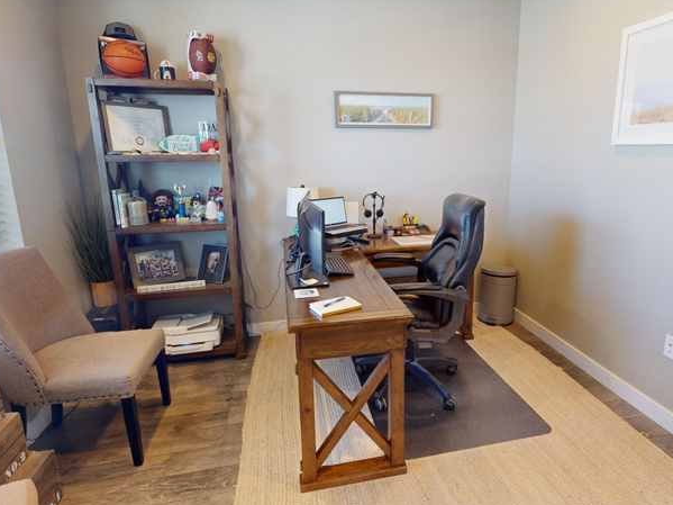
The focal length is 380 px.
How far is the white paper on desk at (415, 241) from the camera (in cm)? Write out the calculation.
Endpoints: (390, 239), (433, 238)
True span ≈ 31.9 cm
Apparent span = √((433 - 390)² + (239 - 238)²) = 43 px
Depth = focal length · true span / apparent span = 380 · 31.9 / 43 = 281.9 cm
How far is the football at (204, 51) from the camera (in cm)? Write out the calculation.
Endpoints: (206, 34), (206, 75)
True span ≈ 25.9 cm
Apparent span = 75 - 34 = 41 px
Depth = focal length · true span / apparent span = 380 · 25.9 / 41 = 240.0 cm
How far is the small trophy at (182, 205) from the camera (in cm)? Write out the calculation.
Endpoints: (181, 183), (183, 223)
True span ≈ 27.8 cm
Apparent span = √((183 - 181)² + (223 - 183)²) = 40 px
Depth = focal length · true span / apparent span = 380 · 27.8 / 40 = 264.1 cm
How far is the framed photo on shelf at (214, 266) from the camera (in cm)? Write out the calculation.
Endpoints: (212, 244), (212, 283)
True span ≈ 28.1 cm
Apparent span = 283 - 244 = 39 px
Depth = focal length · true span / apparent span = 380 · 28.1 / 39 = 273.8 cm
